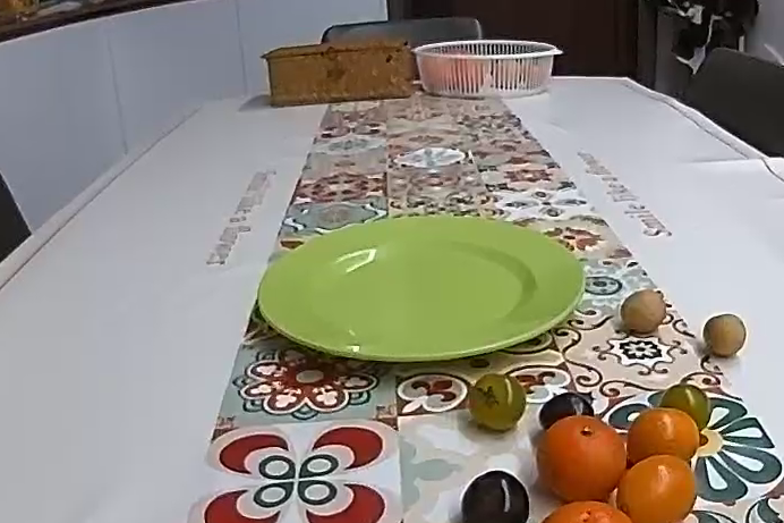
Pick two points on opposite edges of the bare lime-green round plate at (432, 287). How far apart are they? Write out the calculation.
True size ≈ 21.5 cm
Edge pixels: (260, 288), (581, 288)
Size in pixels = 581 − 260 = 321 px
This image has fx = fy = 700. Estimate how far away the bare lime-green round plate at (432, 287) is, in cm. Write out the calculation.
Distance = focal length × true size ÷ size in pixels = 700 × 21.5 ÷ 321 = 46.9 cm
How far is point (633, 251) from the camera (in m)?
0.541
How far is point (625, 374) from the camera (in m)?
0.390
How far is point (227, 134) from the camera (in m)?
1.012
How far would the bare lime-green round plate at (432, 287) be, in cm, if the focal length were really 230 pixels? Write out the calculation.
Distance = focal length × true size ÷ size in pixels = 230 × 21.5 ÷ 321 = 15.4 cm
